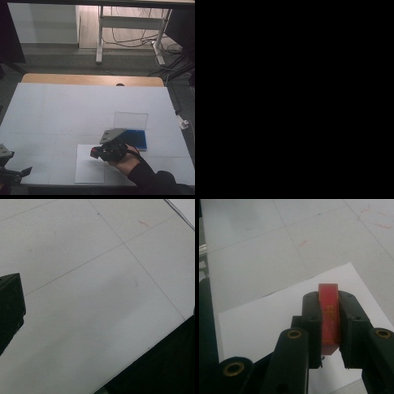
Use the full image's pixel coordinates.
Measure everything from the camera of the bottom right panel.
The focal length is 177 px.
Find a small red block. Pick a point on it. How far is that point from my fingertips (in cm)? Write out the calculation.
Where the fingertips would meet: at (325, 306), depth ~ 11.2 cm
Small red block: at (328, 317), depth ~ 9.2 cm
Forward = object depth - fingertip depth = 9.2 - 11.2 = -2.0 cm
Right of the fingertips ~ 0.0 cm
Down from the fingertips ~ 0.4 cm
Total distance = sqrt(forward**2 + right**2 + down**2) = sqrt((-2.0)**2 + 0.0**2 + 0.4**2) = 2.0 cm
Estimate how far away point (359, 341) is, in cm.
7.5
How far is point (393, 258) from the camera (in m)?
0.193
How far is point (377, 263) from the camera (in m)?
0.191
